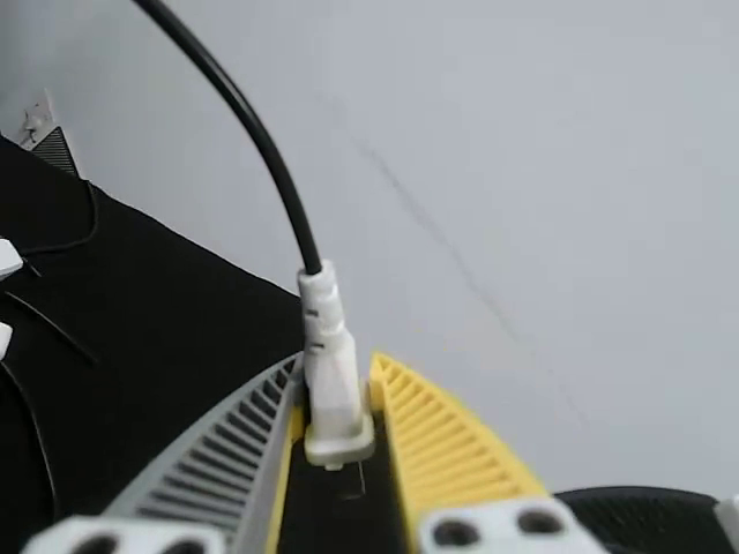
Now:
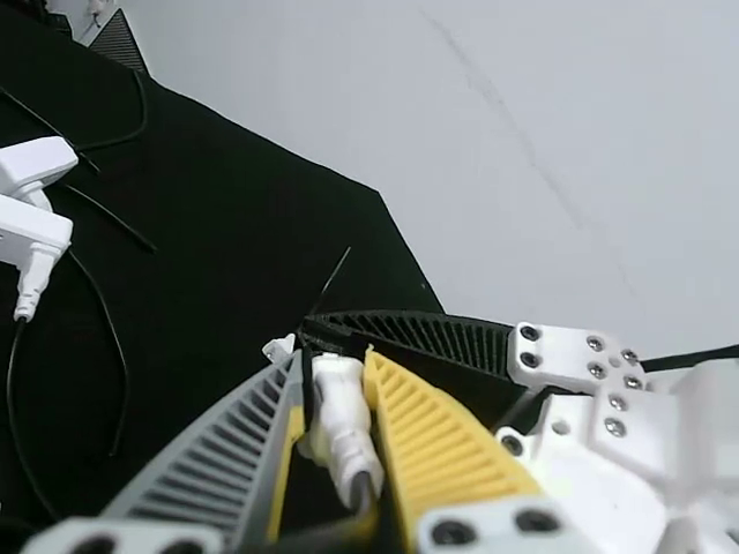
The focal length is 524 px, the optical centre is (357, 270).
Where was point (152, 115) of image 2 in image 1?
[104, 226]
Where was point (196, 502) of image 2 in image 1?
on the gripper
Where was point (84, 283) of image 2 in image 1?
[16, 398]
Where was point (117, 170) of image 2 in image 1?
[62, 278]
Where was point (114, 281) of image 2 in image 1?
[49, 397]
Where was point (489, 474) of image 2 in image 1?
on the gripper
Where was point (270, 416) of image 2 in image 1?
on the gripper
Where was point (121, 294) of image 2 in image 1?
[55, 412]
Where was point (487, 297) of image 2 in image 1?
hidden
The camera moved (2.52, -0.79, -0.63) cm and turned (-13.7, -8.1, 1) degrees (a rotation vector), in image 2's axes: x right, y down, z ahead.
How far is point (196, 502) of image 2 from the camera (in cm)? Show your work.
Same point in image 1: it moves with the camera, so can't triangulate
Estimated depth ≈ 8.0 cm
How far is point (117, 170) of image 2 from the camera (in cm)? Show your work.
Same point in image 1: (62, 278)
Lens distortion: small
With the camera's turn undone = (62, 278) rotated by (13.7, 8.1, -1) degrees = (147, 159)
Parallax in x = 147 − 117 = 30 px
Pixels from centre = 147 − 357 = -210 px
Depth = (focal length × move right − pixels from centre × move ahead) ÷ parallax = (524 × 2.52 − (-210) × (-0.63)) ÷ 30 = (1320.48 − 132.3) ÷ 30 = 1188.18 ÷ 30 = 39.6 cm
